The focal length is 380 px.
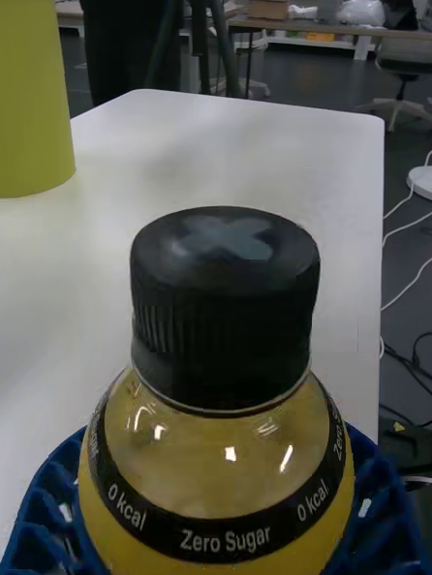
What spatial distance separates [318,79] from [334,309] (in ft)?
15.979

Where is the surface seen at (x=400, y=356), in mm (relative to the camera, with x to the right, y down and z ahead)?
(620, 233, 1268)

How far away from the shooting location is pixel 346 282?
0.390 metres

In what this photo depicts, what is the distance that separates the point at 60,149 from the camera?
0.517m

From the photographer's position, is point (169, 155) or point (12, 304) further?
point (169, 155)

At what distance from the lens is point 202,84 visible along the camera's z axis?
1.672m

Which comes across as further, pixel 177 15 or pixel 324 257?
pixel 177 15

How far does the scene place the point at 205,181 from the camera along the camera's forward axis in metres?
0.562

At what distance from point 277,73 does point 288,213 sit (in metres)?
4.974

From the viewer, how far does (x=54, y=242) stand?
1.410 feet

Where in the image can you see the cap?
[224,270]

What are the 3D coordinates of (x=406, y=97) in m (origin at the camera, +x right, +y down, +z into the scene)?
(1.945, -1.947, 3.871)

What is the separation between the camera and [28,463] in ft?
0.784

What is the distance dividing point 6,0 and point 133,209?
0.787 feet

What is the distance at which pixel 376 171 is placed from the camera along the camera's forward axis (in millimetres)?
606

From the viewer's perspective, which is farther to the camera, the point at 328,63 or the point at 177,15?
the point at 328,63

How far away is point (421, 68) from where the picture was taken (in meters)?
2.797

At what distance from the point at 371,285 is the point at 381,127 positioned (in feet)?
1.798
